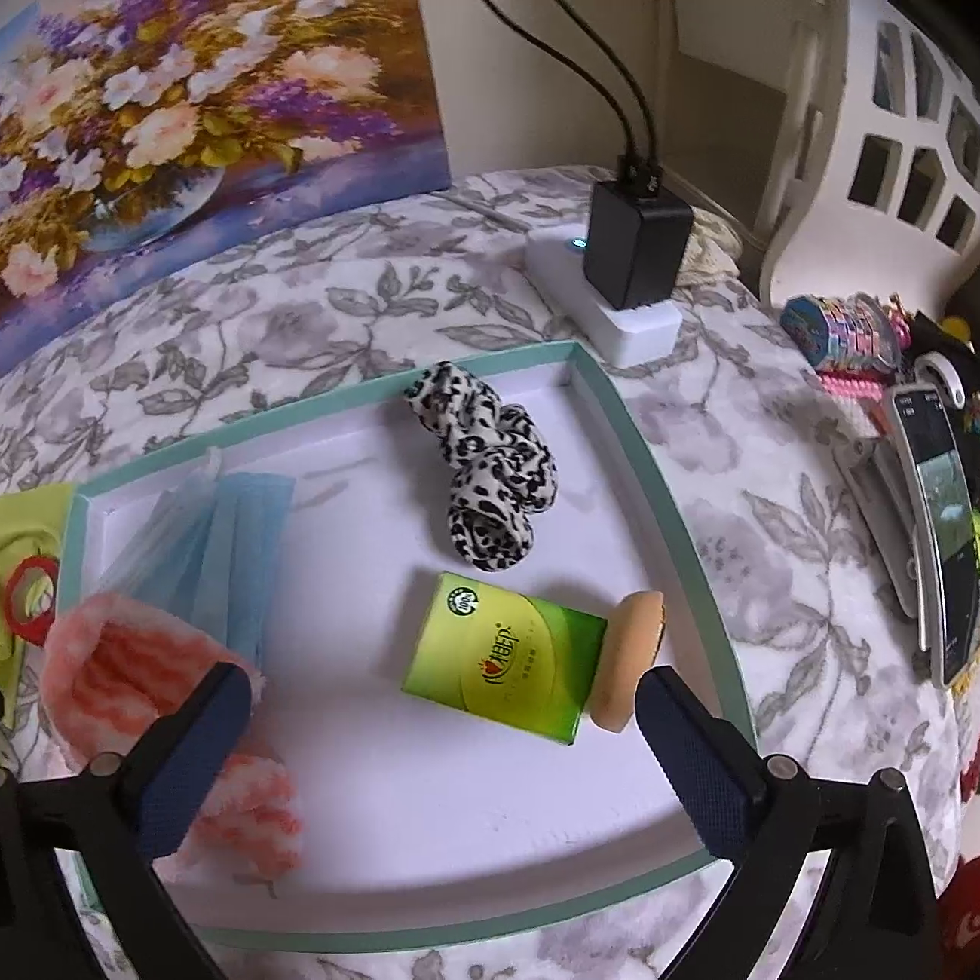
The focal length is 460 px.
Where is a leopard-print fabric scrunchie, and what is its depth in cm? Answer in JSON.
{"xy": [491, 482], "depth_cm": 15.4}
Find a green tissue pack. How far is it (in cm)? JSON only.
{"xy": [506, 652], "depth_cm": 15.6}
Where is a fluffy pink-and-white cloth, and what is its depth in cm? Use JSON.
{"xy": [128, 678], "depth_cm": 13.1}
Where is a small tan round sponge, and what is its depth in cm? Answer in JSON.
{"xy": [634, 656], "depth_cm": 12.9}
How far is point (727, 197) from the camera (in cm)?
33.1
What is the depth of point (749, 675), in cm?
16.4
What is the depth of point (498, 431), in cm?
16.0
